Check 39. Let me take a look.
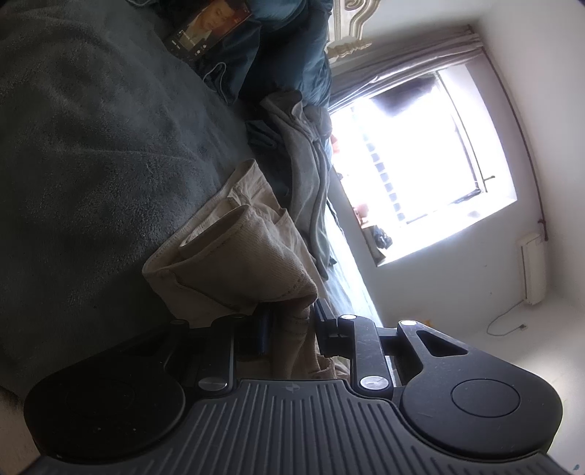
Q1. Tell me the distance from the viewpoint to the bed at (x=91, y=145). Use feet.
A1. 0.4

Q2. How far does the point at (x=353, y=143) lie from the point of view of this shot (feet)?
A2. 7.8

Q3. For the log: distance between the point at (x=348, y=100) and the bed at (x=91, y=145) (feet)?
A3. 6.9

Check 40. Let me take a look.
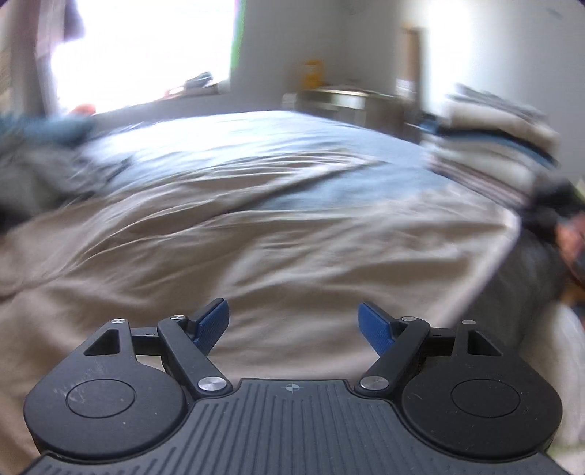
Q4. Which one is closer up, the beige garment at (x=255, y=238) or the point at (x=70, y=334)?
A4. point at (x=70, y=334)

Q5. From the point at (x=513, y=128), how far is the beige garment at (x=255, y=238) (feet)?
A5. 1.6

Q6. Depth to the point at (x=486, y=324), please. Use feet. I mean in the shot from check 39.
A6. 7.4

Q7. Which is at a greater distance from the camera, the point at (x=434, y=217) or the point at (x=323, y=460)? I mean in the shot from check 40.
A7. point at (x=434, y=217)

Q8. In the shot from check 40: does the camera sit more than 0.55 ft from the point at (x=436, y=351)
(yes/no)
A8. No.

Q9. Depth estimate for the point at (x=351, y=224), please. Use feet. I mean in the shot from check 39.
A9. 7.7

